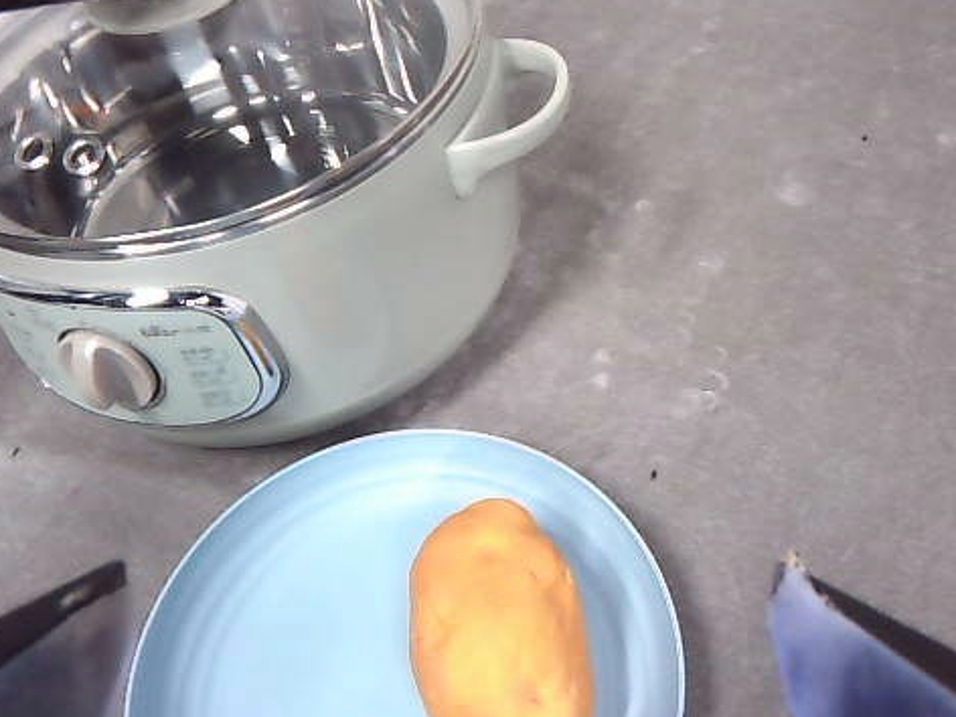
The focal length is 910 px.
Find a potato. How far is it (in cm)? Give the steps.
Pixel: (501, 630)
Endpoints: (412, 649), (587, 627)
Apparent size = √((587 − 412)² + (649 − 627)²) = 176 px
Real size ≈ 5.9 cm
Distance = focal length × real size / apparent size = 910 × 5.9 / 176 = 30.5 cm
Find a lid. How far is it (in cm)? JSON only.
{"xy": [82, 134], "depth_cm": 44.6}
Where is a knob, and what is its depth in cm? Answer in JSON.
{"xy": [108, 371], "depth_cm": 34.8}
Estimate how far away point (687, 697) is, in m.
0.327
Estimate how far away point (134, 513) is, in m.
0.413
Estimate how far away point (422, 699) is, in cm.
30.9
